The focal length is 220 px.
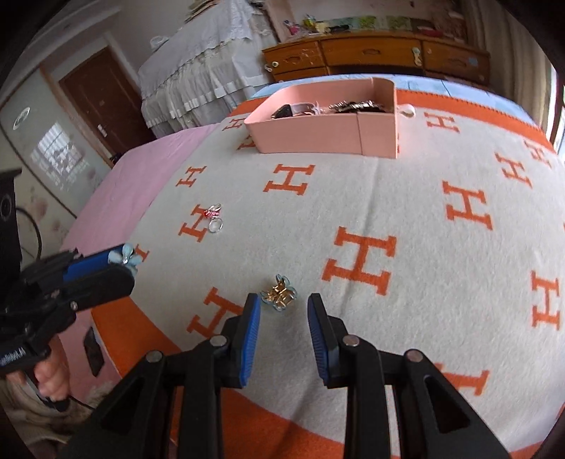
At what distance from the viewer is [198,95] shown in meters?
1.172

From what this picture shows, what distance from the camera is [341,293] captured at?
5.31 inches

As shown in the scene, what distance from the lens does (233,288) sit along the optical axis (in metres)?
0.165

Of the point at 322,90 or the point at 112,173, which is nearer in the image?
the point at 322,90

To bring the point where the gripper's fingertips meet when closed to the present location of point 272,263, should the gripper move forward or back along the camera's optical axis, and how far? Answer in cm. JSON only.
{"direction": "forward", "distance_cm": 3.6}

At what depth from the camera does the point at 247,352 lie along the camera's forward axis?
7.4 centimetres

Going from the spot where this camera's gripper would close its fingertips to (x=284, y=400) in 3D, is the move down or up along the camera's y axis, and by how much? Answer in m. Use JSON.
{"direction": "down", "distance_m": 0.061}

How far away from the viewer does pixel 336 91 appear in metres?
0.249

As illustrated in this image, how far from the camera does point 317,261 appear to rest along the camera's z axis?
153mm

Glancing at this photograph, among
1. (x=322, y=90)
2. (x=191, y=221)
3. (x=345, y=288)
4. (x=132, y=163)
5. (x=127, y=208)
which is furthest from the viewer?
(x=132, y=163)

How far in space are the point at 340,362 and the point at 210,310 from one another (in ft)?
0.396

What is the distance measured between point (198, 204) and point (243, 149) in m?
0.104

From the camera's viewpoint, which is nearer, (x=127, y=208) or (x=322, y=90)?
(x=322, y=90)

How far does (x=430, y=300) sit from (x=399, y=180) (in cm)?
10.8

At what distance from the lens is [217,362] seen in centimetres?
6.8

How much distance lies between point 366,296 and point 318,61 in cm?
118.2

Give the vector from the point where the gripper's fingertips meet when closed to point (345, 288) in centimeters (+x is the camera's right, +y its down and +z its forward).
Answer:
(3.9, -0.7, 0.6)

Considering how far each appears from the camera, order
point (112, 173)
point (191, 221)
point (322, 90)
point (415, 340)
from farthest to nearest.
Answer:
point (112, 173)
point (322, 90)
point (191, 221)
point (415, 340)

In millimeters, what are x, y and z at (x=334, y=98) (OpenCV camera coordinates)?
(76, -214, 260)

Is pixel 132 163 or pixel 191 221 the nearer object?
pixel 191 221

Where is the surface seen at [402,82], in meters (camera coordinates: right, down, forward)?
(0.230, -0.312, 0.284)

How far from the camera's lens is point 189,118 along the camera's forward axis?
4.507 ft

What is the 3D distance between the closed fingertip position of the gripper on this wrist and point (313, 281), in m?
0.027

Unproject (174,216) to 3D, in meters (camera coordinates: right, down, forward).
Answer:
(-0.142, -0.035, 0.254)

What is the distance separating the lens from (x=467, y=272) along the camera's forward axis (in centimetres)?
10.7

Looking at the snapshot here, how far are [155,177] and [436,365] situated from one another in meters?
0.895

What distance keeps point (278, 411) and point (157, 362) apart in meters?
0.087
